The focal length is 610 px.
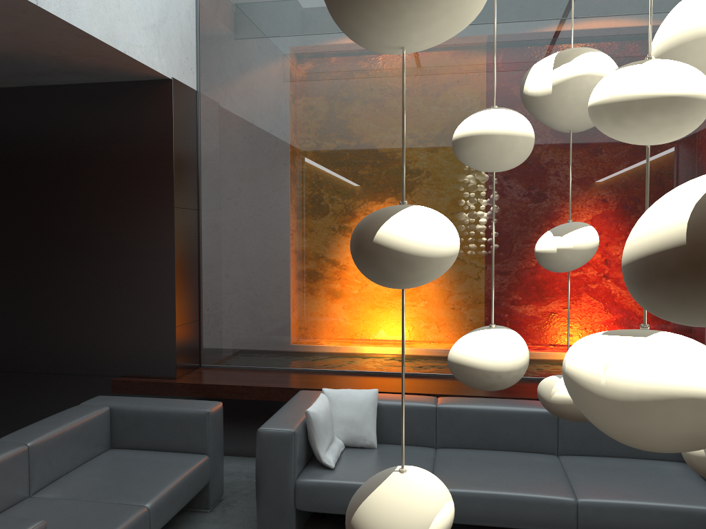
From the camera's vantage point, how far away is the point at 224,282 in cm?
533

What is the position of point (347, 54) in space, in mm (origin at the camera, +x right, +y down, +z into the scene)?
(-48, -1737, 5058)

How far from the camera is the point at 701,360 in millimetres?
395

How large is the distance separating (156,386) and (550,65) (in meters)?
4.67

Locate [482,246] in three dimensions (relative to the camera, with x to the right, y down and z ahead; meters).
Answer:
(1.04, -0.14, 4.92)

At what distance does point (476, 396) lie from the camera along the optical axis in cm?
441

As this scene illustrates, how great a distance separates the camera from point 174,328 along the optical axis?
16.1 feet

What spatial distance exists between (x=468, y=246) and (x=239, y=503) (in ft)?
8.45

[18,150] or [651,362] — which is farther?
[18,150]

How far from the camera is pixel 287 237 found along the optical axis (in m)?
5.21

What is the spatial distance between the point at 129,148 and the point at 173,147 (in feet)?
1.23

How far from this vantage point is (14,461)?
3099mm

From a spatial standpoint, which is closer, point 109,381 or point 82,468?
point 82,468

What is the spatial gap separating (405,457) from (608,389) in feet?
11.5

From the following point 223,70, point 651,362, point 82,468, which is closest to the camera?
point 651,362

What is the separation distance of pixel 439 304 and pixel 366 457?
164 centimetres

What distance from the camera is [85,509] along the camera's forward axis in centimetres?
303

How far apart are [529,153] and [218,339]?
5.03 m

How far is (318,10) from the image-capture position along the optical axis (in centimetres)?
509

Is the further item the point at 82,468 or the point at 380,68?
the point at 380,68

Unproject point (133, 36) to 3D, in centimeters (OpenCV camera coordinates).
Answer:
(-154, -160, 428)

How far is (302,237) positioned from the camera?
519cm

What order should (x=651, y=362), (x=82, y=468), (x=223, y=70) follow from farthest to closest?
1. (x=223, y=70)
2. (x=82, y=468)
3. (x=651, y=362)
